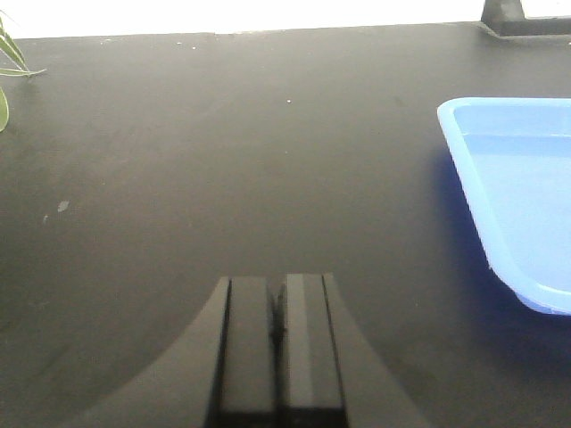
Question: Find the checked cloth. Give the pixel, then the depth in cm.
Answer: not found

Question: How far into the scene is the black worktop at (224, 152), counting from the camera (cm)?
Answer: 42.7 cm

